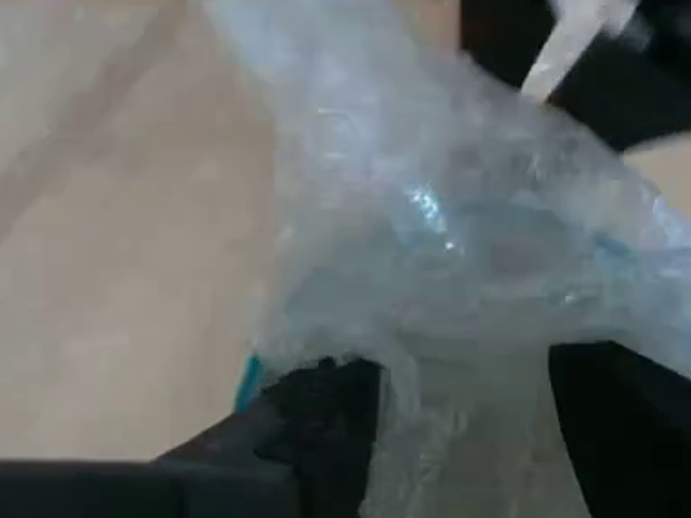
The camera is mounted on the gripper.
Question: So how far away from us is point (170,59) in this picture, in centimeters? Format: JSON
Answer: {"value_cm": 23.6}

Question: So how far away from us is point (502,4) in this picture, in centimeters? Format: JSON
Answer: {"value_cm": 12.0}

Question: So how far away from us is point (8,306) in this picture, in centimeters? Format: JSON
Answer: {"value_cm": 19.7}

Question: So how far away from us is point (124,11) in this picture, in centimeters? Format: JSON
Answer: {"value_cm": 24.0}

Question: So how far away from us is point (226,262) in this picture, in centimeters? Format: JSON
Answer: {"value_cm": 21.3}

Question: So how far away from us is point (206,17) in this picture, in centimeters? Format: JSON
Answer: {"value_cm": 24.6}

